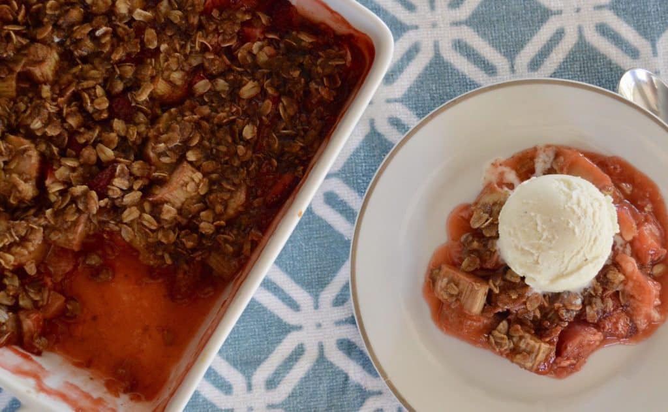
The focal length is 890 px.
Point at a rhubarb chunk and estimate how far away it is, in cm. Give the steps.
Position in the image: (639, 294)
Endpoints: (626, 254), (649, 323)
Apparent size = sqrt((649 - 626)**2 + (323 - 254)**2) = 73 px
Physical size ~ 3.2 cm
Distance from the camera = focal length * physical size / apparent size = 890 * 3.2 / 73 = 39.0 cm
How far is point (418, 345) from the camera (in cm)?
40.8
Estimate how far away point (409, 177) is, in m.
0.404
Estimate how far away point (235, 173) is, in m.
0.366
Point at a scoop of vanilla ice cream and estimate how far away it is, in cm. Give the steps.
Position in the image: (556, 232)
Endpoints: (513, 269), (601, 192)
Apparent size = sqrt((601 - 513)**2 + (269 - 192)**2) = 117 px
Physical size ~ 5.1 cm
Distance from the camera = focal length * physical size / apparent size = 890 * 5.1 / 117 = 38.8 cm
